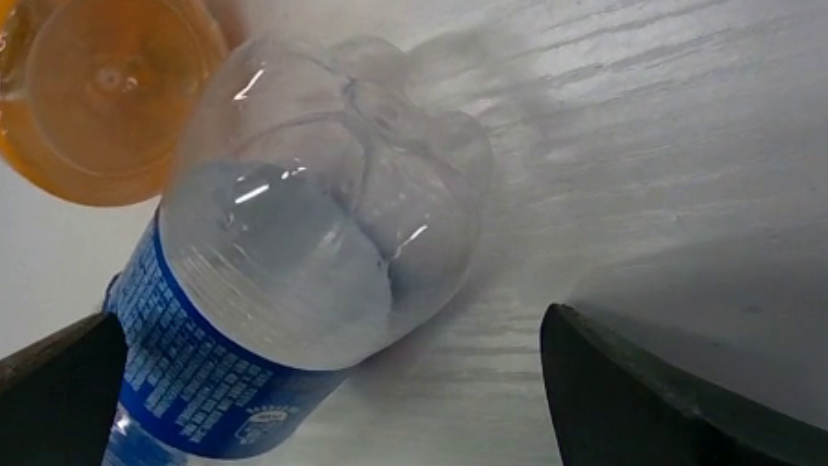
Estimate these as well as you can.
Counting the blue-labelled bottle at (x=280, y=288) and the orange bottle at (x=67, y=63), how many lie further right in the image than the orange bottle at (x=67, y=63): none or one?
one

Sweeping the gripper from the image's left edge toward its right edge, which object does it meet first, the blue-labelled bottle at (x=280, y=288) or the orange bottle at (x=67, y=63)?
the orange bottle

